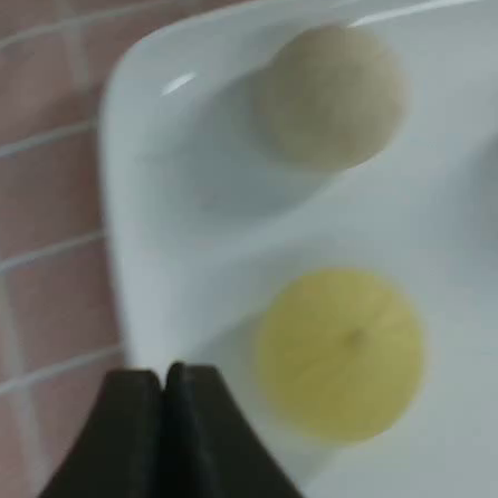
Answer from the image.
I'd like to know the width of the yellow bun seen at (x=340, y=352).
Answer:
2.1 inches
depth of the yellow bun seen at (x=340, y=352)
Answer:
12.0 inches
